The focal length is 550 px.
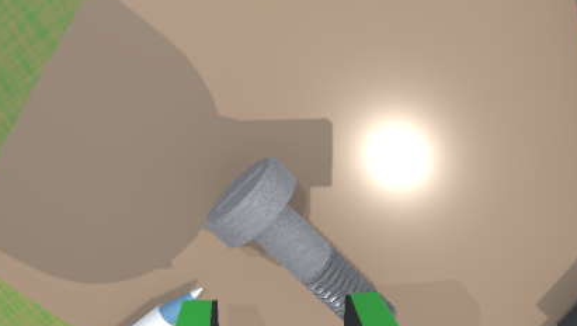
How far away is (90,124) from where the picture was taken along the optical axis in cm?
17.7

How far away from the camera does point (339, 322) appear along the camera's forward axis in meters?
0.205

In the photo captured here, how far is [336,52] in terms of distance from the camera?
0.178 m

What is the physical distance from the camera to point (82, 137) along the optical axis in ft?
0.583

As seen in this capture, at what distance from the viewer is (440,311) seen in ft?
0.684

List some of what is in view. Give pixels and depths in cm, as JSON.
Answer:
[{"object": "bolt", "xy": [284, 233], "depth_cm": 16.9}]

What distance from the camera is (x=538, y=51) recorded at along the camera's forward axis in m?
0.185

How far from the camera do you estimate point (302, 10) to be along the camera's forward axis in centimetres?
17.3
